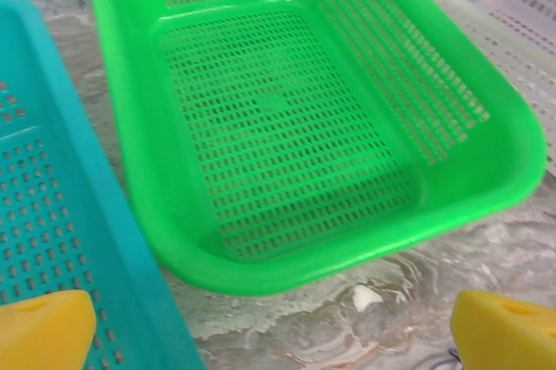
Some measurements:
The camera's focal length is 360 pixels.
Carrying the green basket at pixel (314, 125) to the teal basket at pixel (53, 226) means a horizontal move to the left in the frame.
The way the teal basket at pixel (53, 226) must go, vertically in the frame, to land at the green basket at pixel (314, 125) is up.
